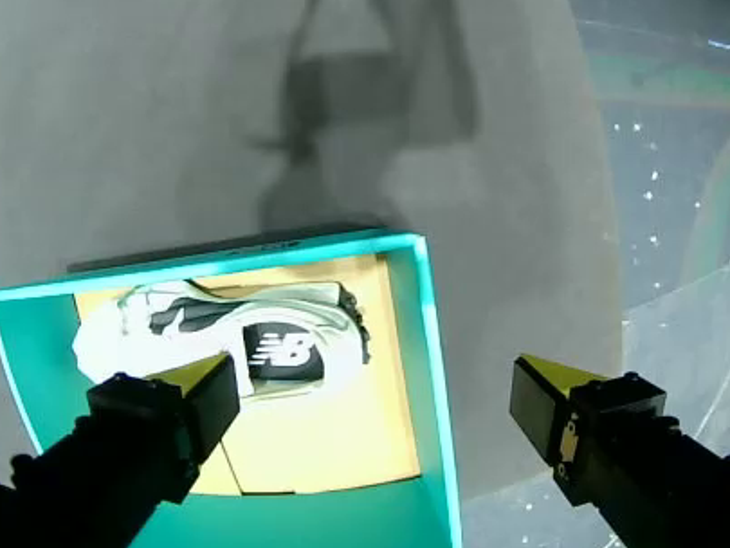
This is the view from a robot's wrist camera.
quick q: the point at x=388, y=424 farther from cam than the point at x=646, y=215? Return JSON.
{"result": false}
please estimate depth for the point at x=673, y=305
I need it in inches. Return JSON.
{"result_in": 48.2}
Tell me the distance from the camera to the point at x=177, y=276. I need it in inches. Return JSON.
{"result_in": 8.7}
Give the depth of the point at x=73, y=231 relative to the camera. I need it in inches. Return JSON.
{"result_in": 13.4}
depth from camera for the point at x=392, y=67
I need it in inches. Return JSON.
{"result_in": 13.5}
